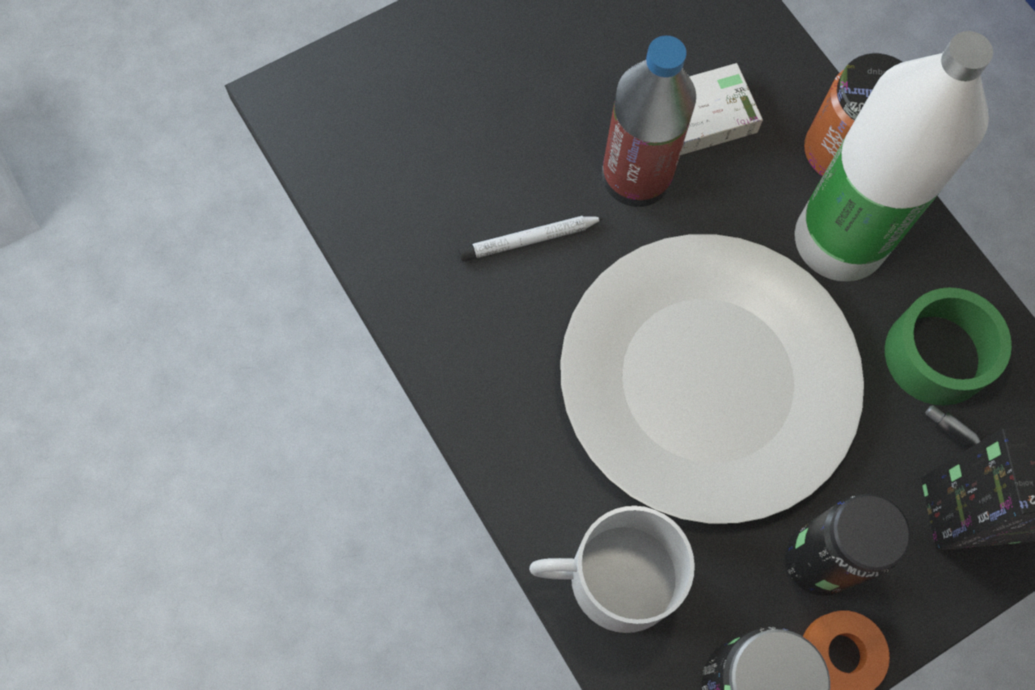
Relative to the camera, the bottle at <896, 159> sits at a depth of 33.3 inches.
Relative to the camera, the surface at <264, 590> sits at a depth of 70.7 inches.
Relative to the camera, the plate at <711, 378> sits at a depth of 40.0 inches.
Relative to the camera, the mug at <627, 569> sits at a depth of 37.7 inches.
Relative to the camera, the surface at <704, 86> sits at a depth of 42.9 inches.
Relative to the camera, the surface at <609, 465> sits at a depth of 38.2 inches.
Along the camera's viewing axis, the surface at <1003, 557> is 38.2 inches out.
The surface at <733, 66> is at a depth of 43.2 inches.
